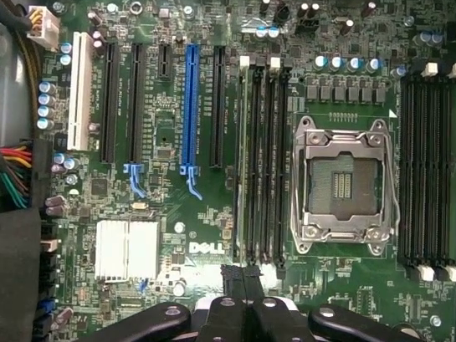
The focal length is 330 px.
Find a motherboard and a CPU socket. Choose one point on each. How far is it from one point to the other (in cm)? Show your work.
Motherboard: at (271, 129), depth ≈ 25.0 cm
CPU socket: at (344, 199), depth ≈ 24.7 cm
Difference in the image plane ≈ 7.6 cm
Depth difference = 25.0 − 24.7 = 0.3 cm
Total distance = √(difference in the image plane² + depth difference²) = √(7.6² + 0.3²) = 7.6 cm
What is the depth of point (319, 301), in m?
0.247
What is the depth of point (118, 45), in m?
0.252
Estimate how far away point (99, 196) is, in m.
0.249
